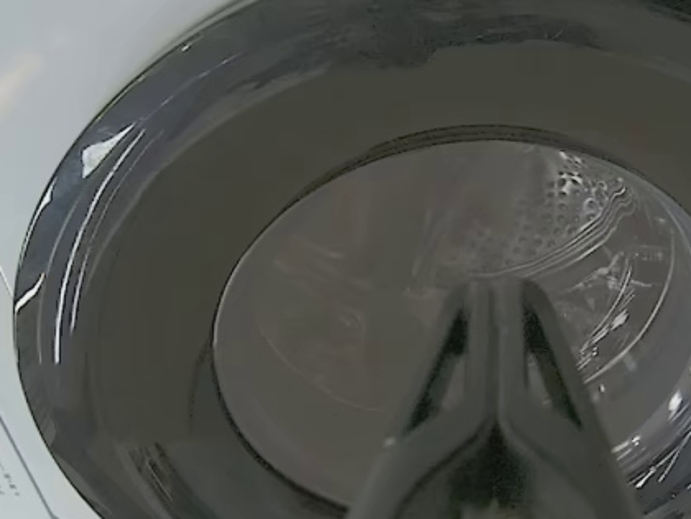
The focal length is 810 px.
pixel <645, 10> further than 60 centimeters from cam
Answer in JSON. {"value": false}
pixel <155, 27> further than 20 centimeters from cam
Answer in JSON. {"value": true}
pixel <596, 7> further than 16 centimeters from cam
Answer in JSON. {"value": true}
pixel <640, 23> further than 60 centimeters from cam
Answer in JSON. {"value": false}
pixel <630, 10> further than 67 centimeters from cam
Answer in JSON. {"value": false}
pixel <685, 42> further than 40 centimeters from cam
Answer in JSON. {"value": false}
